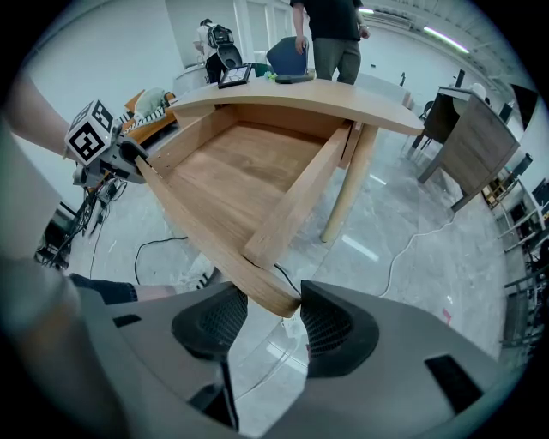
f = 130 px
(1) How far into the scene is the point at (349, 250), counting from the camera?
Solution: approx. 47.0 cm
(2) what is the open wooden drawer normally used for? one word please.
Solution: storage
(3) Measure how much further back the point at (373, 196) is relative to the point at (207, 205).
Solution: approx. 40.6 cm
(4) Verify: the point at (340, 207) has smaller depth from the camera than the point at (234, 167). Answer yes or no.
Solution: no
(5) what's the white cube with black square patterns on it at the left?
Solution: it's a cube covered in printed black and white markers, attached to a gripper.
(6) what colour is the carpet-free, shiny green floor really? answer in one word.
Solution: grey
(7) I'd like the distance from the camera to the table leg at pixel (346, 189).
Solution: approx. 29.0 cm
